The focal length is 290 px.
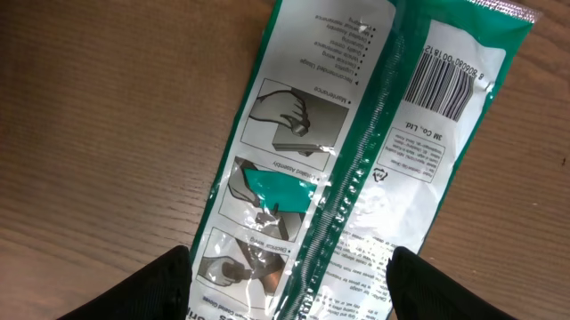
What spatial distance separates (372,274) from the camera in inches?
7.01

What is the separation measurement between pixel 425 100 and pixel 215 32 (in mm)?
126

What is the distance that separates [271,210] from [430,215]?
9.5 centimetres

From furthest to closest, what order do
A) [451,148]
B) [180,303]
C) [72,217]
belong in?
1. [72,217]
2. [451,148]
3. [180,303]

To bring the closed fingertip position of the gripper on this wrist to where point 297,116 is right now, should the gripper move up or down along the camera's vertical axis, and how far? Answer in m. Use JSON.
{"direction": "up", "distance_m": 0.059}

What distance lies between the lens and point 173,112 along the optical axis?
0.579 ft

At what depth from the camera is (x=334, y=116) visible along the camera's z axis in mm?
161

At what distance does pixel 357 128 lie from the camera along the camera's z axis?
0.529 feet

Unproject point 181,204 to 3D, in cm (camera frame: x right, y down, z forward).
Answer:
(-6.8, 2.8, 18.5)

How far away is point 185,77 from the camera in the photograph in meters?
0.174

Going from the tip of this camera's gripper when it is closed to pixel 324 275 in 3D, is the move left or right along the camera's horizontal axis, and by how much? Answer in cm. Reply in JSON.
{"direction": "right", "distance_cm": 2.4}

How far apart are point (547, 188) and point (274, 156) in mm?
176

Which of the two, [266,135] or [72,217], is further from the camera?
[72,217]

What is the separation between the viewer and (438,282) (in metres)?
0.069

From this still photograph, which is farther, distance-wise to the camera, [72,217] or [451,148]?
[72,217]

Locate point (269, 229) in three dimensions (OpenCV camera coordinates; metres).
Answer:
(-0.011, 0.041, 0.173)

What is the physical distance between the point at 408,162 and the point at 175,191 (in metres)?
0.142

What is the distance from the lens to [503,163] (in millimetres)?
182

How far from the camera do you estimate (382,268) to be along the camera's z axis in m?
0.177

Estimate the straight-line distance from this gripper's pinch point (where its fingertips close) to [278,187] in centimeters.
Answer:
7.6

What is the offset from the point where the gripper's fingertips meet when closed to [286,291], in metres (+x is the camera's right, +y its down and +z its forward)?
(0.000, 0.048, 0.085)

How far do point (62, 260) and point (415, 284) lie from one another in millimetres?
218

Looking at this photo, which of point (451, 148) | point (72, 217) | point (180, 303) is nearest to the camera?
point (180, 303)

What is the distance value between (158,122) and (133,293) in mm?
132

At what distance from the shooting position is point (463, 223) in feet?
0.614

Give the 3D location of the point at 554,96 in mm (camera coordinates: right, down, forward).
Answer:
(164, -40, 176)
